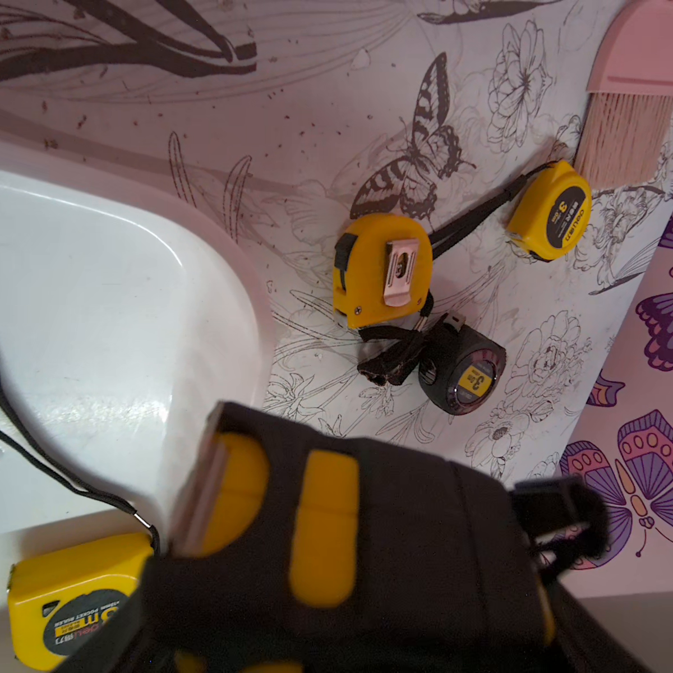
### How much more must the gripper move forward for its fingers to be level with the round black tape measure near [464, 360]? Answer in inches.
5.7 in.

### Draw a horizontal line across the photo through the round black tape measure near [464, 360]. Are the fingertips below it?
Yes.

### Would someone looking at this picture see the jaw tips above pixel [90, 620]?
Yes.

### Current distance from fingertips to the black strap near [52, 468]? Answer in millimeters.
159 mm.

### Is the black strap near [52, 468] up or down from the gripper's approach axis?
Down.

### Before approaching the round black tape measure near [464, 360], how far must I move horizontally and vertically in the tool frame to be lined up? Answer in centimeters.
6.9 cm right and 3.7 cm down.

